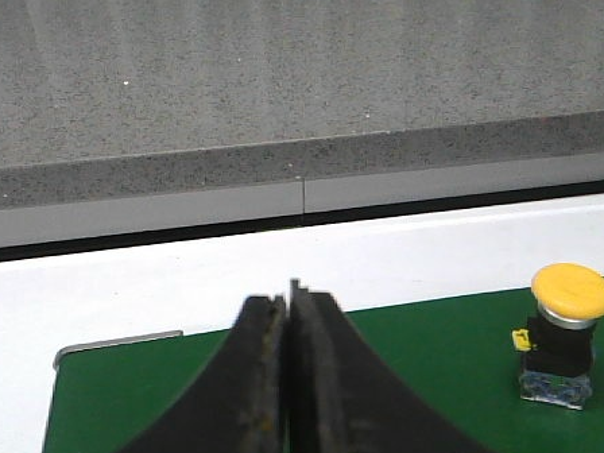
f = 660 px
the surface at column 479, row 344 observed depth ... 409mm.
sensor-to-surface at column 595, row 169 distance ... 640mm.
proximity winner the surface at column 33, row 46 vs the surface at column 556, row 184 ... The surface at column 556, row 184.
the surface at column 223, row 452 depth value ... 69mm.
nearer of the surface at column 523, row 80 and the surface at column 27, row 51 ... The surface at column 523, row 80.
